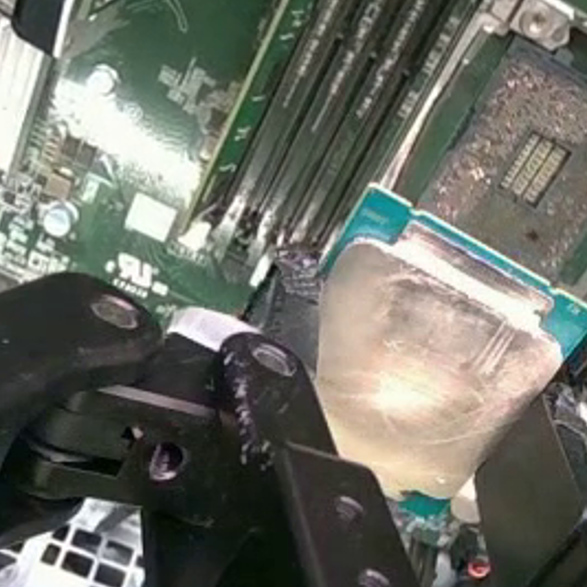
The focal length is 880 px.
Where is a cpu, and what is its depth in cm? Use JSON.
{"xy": [429, 350], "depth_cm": 14.3}
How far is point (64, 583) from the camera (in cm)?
32.2
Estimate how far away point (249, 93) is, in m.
0.218
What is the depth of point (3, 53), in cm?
23.3
